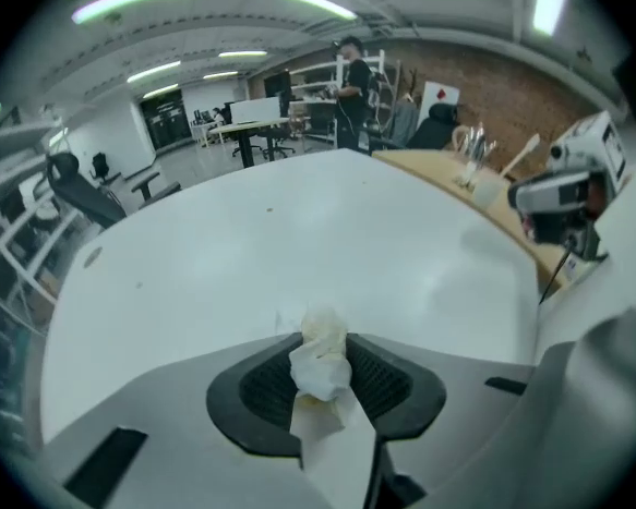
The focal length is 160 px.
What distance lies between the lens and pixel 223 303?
13.4 cm

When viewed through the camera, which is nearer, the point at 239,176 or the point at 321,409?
the point at 321,409

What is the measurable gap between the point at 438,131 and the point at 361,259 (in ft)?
4.545

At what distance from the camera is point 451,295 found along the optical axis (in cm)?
14.3

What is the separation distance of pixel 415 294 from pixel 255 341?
149mm

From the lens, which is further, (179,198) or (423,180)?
(423,180)

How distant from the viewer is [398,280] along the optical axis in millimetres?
156

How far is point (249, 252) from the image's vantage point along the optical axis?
176 mm

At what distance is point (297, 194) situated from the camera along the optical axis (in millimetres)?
265

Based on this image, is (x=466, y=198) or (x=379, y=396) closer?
(x=379, y=396)

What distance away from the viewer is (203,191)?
282 millimetres

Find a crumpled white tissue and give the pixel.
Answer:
(322,355)

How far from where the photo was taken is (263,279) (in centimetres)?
15.3

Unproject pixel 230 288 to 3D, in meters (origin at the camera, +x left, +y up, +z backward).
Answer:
(0.083, -0.032, -0.145)

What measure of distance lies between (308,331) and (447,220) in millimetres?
287

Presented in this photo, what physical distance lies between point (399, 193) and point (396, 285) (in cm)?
21.3

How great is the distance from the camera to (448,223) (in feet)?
0.751

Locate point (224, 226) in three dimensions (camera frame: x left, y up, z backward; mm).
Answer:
(128, 39, -207)
